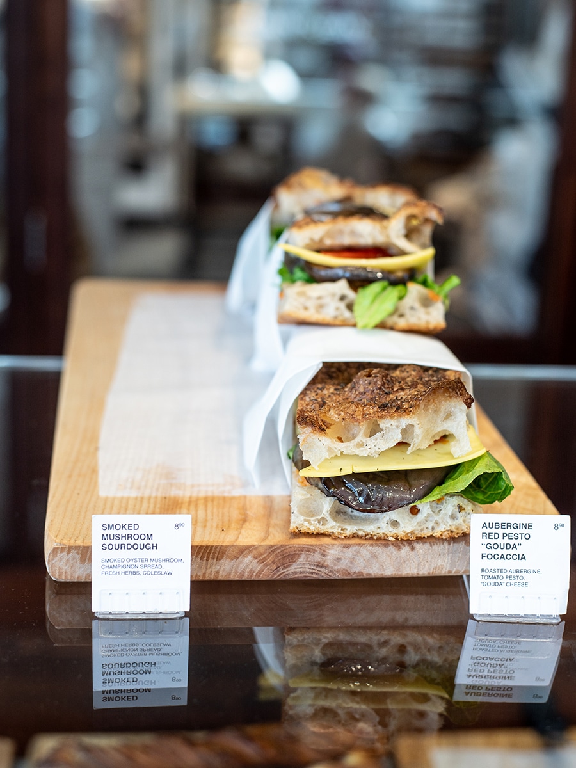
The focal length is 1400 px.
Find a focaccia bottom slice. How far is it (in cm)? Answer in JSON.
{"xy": [377, 523], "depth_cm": 78.6}
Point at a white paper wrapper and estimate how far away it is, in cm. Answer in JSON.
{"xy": [312, 361], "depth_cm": 86.1}
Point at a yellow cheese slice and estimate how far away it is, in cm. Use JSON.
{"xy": [396, 459], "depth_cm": 78.4}
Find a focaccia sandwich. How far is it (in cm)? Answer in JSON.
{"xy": [388, 454], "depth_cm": 79.1}
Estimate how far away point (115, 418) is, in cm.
95.5
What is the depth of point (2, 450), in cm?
91.1
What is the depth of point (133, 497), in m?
0.827
